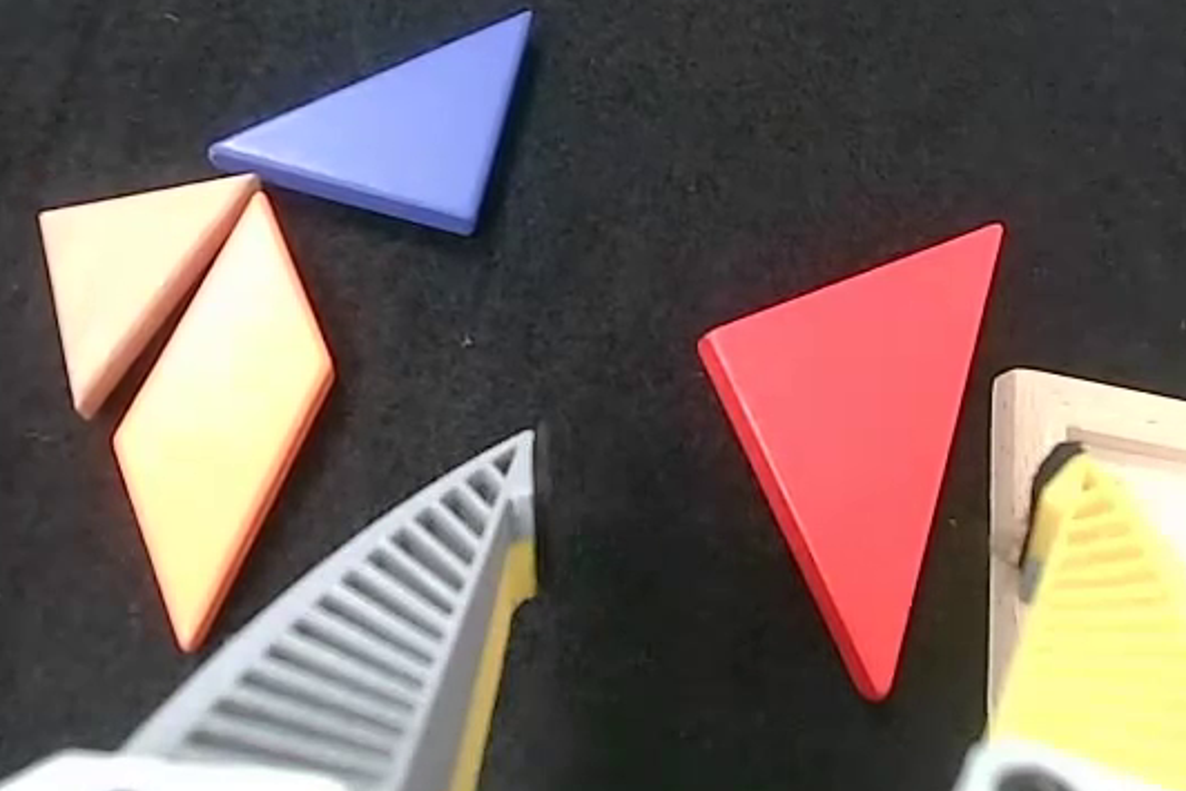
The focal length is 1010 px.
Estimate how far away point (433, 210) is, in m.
0.185
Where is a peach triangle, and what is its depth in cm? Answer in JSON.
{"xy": [128, 255], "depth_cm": 17.1}
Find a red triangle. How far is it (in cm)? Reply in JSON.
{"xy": [837, 382], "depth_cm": 18.1}
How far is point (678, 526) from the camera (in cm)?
17.8
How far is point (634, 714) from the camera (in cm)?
16.5
